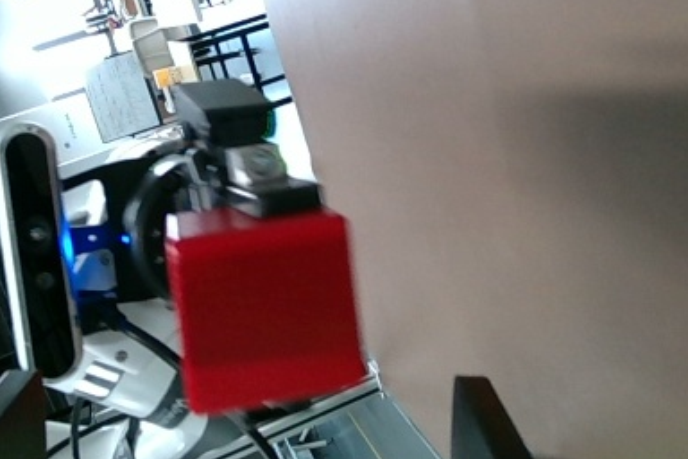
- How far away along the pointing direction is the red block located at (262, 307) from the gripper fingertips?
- 32 mm
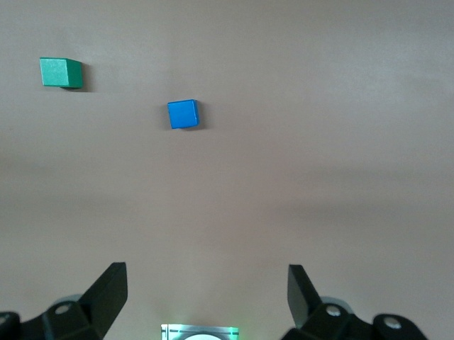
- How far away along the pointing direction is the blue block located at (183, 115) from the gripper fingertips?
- 366 mm
